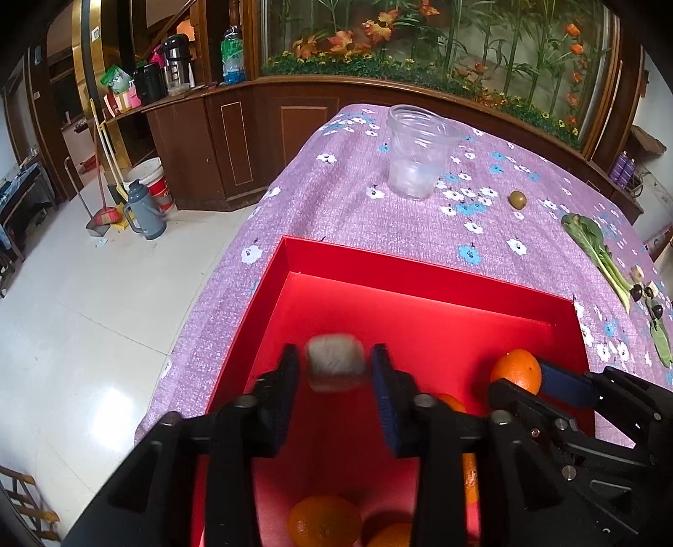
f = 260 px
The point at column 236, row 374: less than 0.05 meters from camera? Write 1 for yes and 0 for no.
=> 0
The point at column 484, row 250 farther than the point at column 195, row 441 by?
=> Roughly 0.154 meters.
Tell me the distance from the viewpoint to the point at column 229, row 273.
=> Roughly 0.184 meters.
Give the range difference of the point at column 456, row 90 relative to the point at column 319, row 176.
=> Roughly 0.590 meters.
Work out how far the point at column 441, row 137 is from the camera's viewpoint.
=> Roughly 0.195 meters.
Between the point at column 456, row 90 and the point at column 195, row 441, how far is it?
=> Roughly 1.362 meters.
